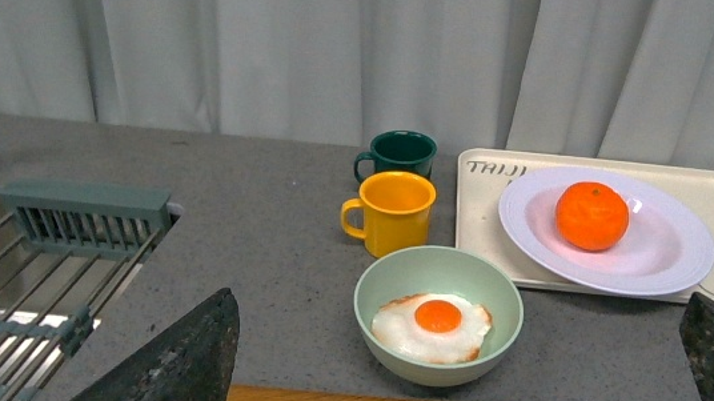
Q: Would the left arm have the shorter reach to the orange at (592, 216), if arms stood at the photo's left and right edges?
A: No
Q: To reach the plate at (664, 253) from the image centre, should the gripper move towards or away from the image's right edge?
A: Towards
